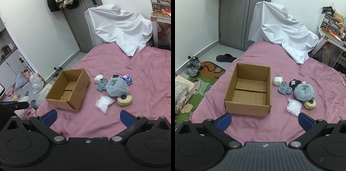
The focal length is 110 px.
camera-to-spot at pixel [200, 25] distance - 1073 mm
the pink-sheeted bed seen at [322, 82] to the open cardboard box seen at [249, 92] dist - 460 mm
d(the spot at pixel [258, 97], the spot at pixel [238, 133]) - 181 mm
